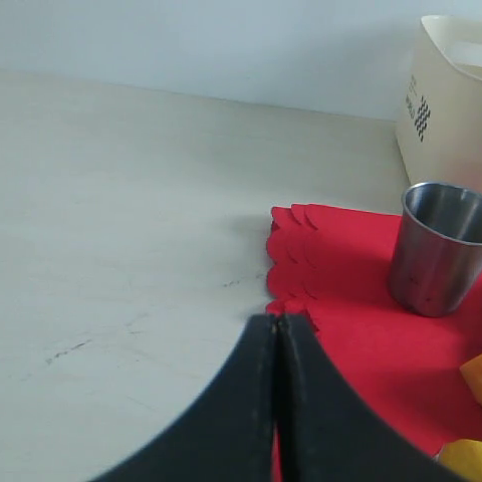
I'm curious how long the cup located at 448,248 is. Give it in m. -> It comes to about 0.098 meters.
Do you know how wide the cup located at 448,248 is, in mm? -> It measures about 64 millimeters.
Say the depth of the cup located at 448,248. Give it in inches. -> Approximately 12.5 inches.
